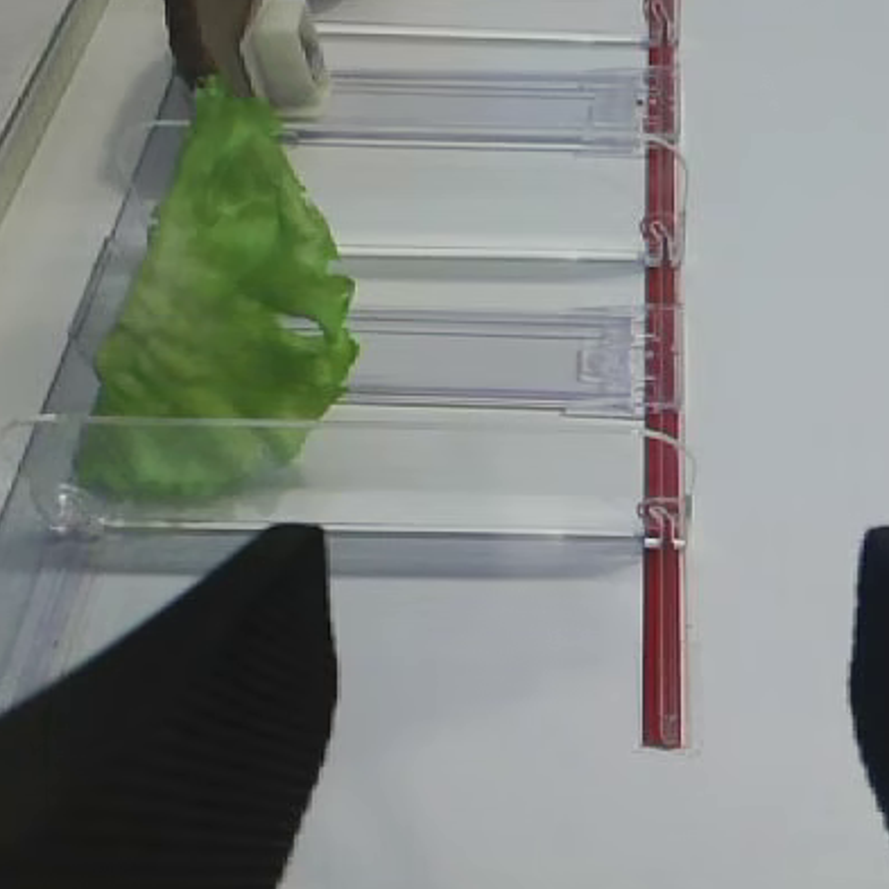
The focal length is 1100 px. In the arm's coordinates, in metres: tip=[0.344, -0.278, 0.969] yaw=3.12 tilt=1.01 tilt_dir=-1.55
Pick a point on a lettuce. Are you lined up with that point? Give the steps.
Lettuce: at (222, 329)
Spot straight below the gripper: (636, 886)
Error right in the image: about -0.106 m
Error up in the image: about 0.124 m
Image right, in the arm's axes = (cos(yaw), sin(yaw)) = (cos(3.12), sin(3.12)) = (-1.000, 0.022)
Image up, in the arm's axes = (-sin(yaw), cos(yaw)) = (-0.022, -1.000)
Move = error right * image right + error up * image up = -0.106 * (-1.000, 0.022) + 0.124 * (-0.022, -1.000) = (0.103, -0.126) m
Target = tip + move = (0.344, -0.278) + (0.103, -0.126) = (0.447, -0.404) m
Distance to move = sqrt(0.103^2 + (-0.126)^2) = 0.163 m
Lined up (within 0.02 m)? 0.163 >= 0.02, so no
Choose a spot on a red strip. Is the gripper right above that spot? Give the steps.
Red strip: at (661, 297)
Spot straight below the gripper: (636, 886)
Error right in the image: about 0.011 m
Error up in the image: about 0.178 m
Image right, in the arm's axes = (cos(yaw), sin(yaw)) = (cos(3.12), sin(3.12)) = (-1.000, 0.022)
Image up, in the arm's axes = (-sin(yaw), cos(yaw)) = (-0.022, -1.000)
Move = error right * image right + error up * image up = 0.011 * (-1.000, 0.022) + 0.178 * (-0.022, -1.000) = (-0.015, -0.178) m
Target = tip + move = (0.344, -0.278) + (-0.015, -0.178) = (0.329, -0.456) m
Distance to move = sqrt((-0.015)^2 + (-0.178)^2) = 0.179 m
Lined up (within 0.02 m)? 0.179 >= 0.02, so no
